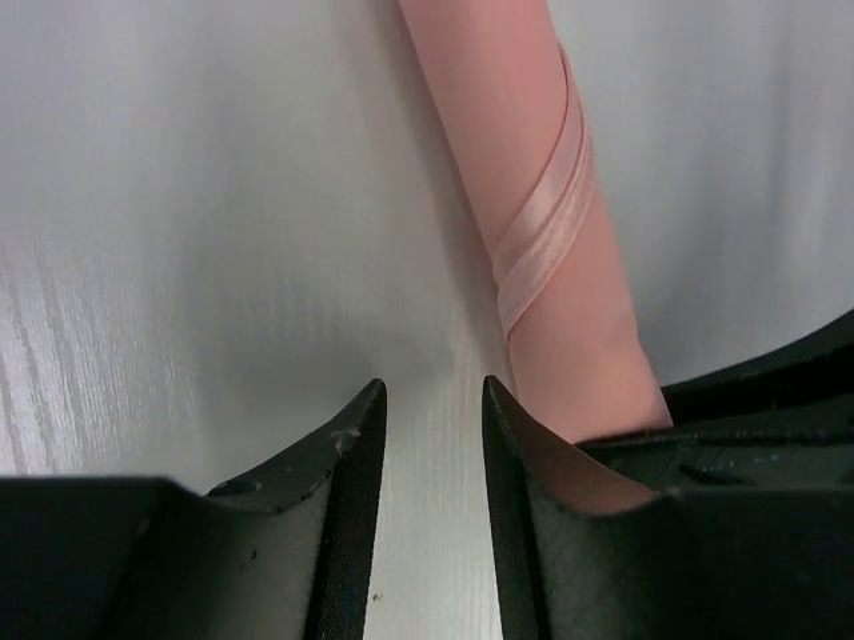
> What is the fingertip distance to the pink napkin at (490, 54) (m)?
~0.090 meters.
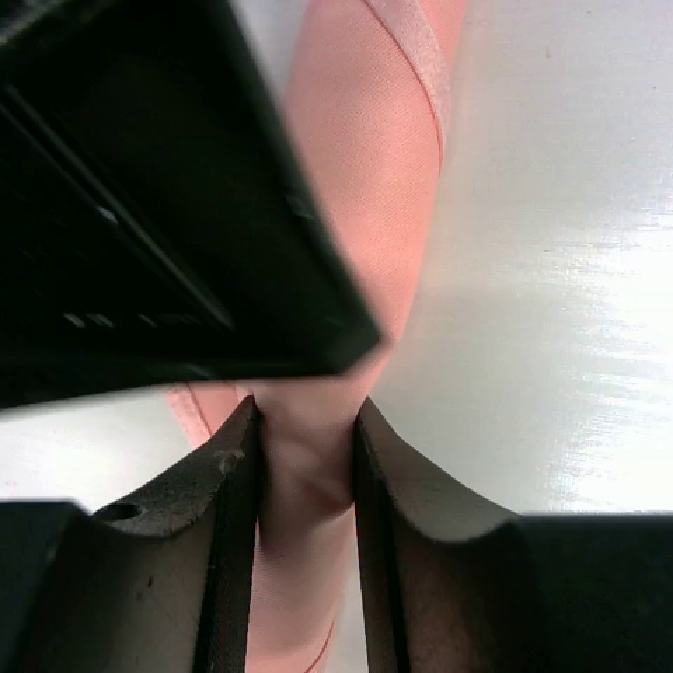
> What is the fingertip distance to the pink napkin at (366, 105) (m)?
~0.077 meters.
